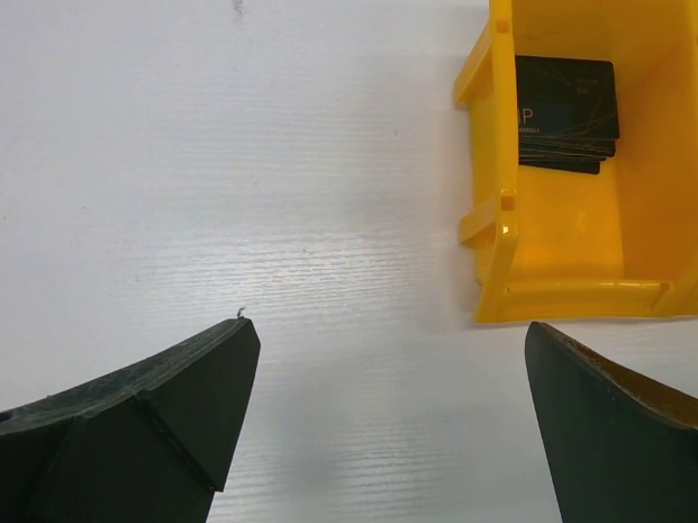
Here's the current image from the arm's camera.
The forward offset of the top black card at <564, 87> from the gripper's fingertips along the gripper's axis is 8.2 inches.
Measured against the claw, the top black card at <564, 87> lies right.
